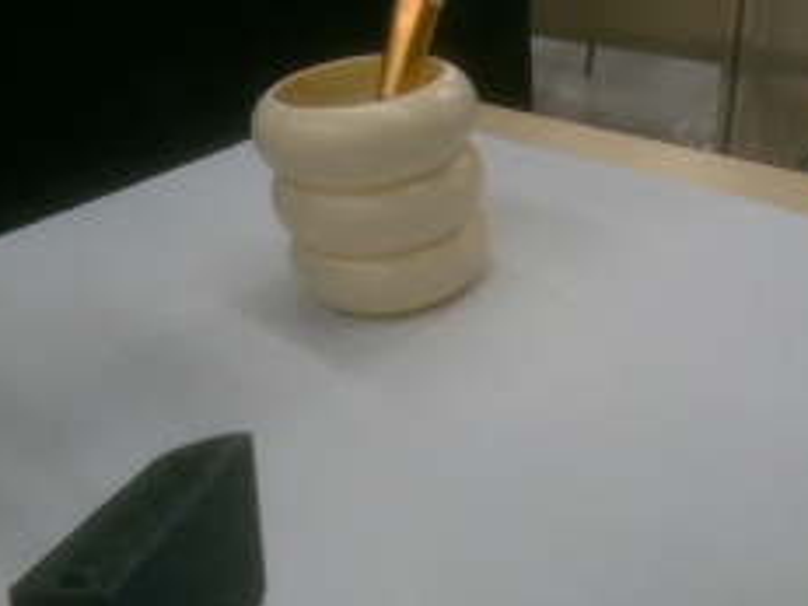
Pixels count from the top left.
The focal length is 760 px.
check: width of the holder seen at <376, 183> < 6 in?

Yes

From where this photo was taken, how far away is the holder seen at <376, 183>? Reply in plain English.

Looking through the camera, the holder seen at <376, 183> is about 329 mm away.

